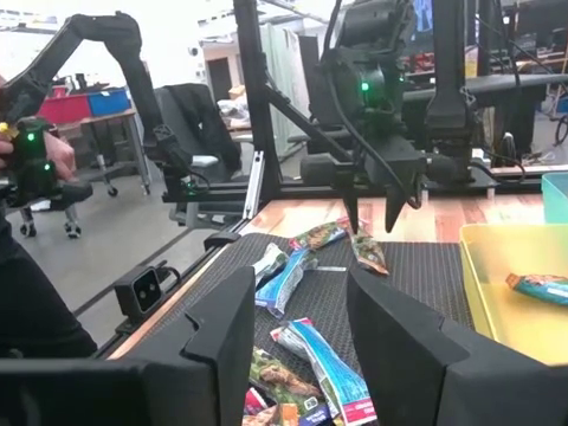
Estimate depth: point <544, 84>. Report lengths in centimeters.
Approx. 112.9 centimeters

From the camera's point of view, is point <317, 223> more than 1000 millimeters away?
No

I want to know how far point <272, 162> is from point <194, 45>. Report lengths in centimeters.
Approx. 375.5 centimeters

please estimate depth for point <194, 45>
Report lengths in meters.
Approx. 4.032 meters

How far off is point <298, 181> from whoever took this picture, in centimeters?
Approx. 84.9 centimeters

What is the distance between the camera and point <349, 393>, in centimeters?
Approx. 28.4 centimeters

